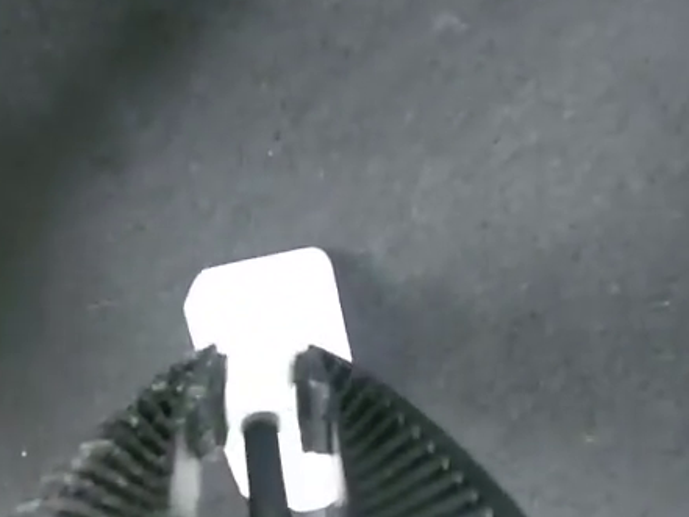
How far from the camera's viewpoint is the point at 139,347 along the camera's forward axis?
0.150 m

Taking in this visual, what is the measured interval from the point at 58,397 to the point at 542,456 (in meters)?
0.110

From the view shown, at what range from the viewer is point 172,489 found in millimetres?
95

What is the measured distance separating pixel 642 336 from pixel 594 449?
1.20 inches

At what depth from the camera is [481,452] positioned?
0.161m

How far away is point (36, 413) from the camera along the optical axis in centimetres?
15.8

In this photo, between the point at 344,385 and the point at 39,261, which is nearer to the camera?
the point at 344,385

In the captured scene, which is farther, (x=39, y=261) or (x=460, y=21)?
(x=39, y=261)

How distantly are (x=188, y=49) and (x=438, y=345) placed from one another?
0.076 metres

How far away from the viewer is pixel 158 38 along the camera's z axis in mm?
121

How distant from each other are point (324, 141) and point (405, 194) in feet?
0.060

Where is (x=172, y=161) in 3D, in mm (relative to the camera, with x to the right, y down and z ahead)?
(-32, -18, 131)

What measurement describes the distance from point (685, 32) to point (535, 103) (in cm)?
2.5

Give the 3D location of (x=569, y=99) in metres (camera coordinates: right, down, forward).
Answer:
(0.039, -0.028, 0.125)

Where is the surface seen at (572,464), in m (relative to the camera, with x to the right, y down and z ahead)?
(0.052, 0.047, 0.163)

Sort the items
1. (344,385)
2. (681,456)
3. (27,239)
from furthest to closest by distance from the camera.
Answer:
(681,456), (27,239), (344,385)

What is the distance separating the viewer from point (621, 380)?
15.2 cm

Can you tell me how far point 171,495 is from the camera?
3.68 inches

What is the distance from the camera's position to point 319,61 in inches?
4.82

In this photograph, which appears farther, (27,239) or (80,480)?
(27,239)

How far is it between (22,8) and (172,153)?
0.034m

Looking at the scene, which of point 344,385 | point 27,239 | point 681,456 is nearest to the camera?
point 344,385

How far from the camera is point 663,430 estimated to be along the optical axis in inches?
6.21
